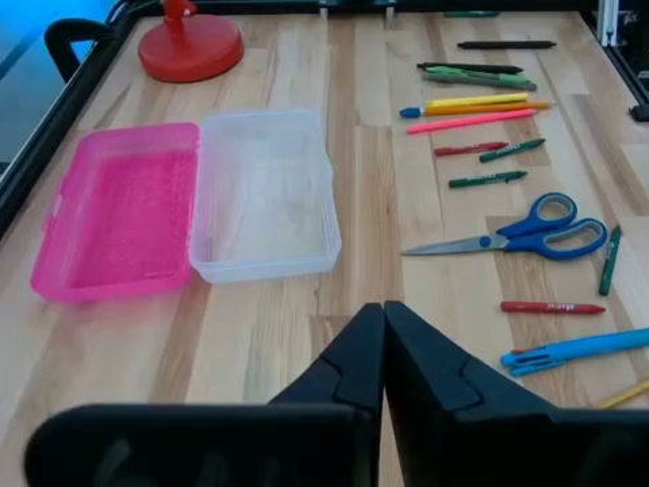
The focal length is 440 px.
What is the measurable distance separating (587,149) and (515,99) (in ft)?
0.364

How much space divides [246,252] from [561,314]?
0.289m

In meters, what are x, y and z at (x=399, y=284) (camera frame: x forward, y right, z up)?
(0.394, 0.068, -0.037)

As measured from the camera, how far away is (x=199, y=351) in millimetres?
366

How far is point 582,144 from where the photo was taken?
1.633 ft

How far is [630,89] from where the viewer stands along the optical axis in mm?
559

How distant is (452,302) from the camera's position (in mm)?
380

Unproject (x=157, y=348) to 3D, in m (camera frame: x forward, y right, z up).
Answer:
(0.369, -0.139, -0.087)

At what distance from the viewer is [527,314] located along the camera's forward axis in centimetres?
36.8

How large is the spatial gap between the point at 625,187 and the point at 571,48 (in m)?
0.291

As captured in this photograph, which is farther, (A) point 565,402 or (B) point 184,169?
(B) point 184,169

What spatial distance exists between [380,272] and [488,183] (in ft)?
0.551

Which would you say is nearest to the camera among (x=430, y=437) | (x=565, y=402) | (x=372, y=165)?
(x=430, y=437)

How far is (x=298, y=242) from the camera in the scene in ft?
1.399

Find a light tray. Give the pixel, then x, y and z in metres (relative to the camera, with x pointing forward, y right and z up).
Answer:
(264,196), at (0.464, -0.063, 0.049)

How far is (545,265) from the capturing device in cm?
39.8

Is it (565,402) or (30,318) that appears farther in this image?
(30,318)

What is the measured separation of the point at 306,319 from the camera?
0.378 metres
